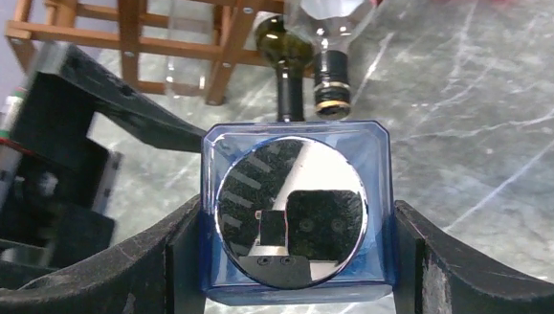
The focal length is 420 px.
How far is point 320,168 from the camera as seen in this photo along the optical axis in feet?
0.40

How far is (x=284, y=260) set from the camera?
4.62 inches

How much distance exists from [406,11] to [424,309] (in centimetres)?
44.8

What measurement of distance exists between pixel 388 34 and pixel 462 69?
0.10 metres

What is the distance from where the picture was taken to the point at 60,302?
0.06 metres

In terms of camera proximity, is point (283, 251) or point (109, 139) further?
point (109, 139)

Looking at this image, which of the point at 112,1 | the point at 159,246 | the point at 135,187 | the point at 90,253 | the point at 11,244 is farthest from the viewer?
the point at 112,1

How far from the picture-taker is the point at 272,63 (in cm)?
44.7

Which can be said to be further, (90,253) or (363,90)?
(363,90)

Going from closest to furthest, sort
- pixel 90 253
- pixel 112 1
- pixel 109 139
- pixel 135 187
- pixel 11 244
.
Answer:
pixel 11 244
pixel 90 253
pixel 135 187
pixel 109 139
pixel 112 1

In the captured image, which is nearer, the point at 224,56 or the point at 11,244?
the point at 11,244

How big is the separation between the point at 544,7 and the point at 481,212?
22.0 cm

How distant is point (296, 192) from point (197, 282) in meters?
0.04

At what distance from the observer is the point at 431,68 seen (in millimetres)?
441

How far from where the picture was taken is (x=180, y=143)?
0.29 metres

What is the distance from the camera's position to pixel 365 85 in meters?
0.48

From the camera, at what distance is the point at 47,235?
0.820ft

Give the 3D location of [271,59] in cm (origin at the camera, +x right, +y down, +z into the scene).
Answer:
(-0.5, -10.4, 44.7)

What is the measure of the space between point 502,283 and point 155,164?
23.57 inches

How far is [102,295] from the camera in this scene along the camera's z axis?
0.07 metres

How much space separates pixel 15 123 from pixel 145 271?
168mm

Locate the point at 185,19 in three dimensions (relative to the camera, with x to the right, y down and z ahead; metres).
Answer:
(-0.117, -0.178, 0.551)

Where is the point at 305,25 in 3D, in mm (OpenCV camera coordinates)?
(24, -110, 345)
